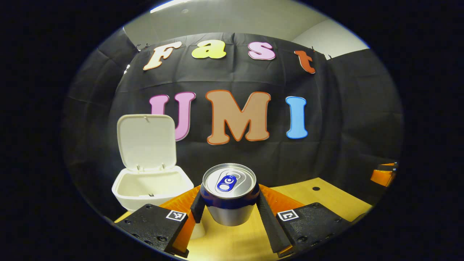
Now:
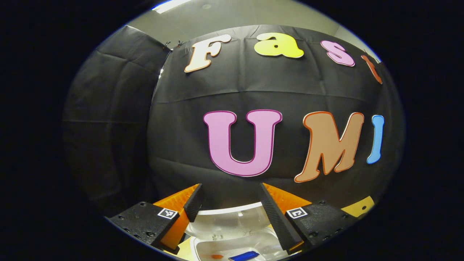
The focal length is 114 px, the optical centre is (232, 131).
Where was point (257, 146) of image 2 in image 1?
[180, 117]
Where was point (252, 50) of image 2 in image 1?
[190, 54]
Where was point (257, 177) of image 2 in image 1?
[181, 140]
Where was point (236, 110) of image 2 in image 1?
[169, 94]
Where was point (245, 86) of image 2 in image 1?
[177, 78]
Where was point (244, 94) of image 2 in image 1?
[175, 84]
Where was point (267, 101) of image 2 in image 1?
[188, 87]
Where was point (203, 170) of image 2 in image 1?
hidden
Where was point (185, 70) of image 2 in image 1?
[143, 68]
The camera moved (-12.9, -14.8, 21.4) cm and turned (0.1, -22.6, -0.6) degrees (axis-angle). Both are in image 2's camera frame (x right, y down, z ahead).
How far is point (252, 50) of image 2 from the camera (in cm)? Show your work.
Match in image 1: (190, 54)
Lens distortion: too large to triangulate
Depth ≈ 39.3 cm
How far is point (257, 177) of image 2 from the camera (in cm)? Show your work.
Match in image 1: (181, 140)
Lens distortion: too large to triangulate
Depth ≈ 40.9 cm
